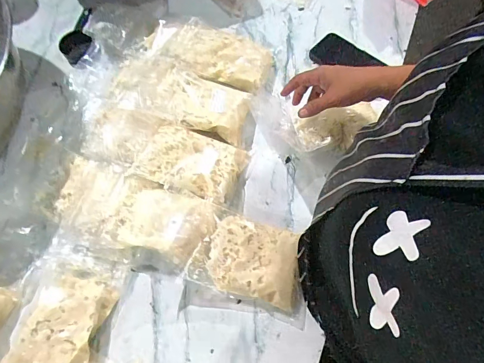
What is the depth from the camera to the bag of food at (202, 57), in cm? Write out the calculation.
Opposite edges: (151, 34), (271, 73)
True span across the view ≈ 25.6 cm
Span in the image = sqrt((271 - 151)^2 + (73 - 34)^2) = 126 px
Focal length ≈ 330 px
Depth = focal length * true span / span in the image = 330 * 25.6 / 126 = 67.0 cm
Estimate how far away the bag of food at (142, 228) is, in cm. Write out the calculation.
Opposite edges: (90, 219), (214, 230)
True span across the view ≈ 20.7 cm
Span in the image = sqrt((214 - 90)^2 + (230 - 219)^2) = 124 px
Depth = focal length * true span / span in the image = 330 * 20.7 / 124 = 55.1 cm
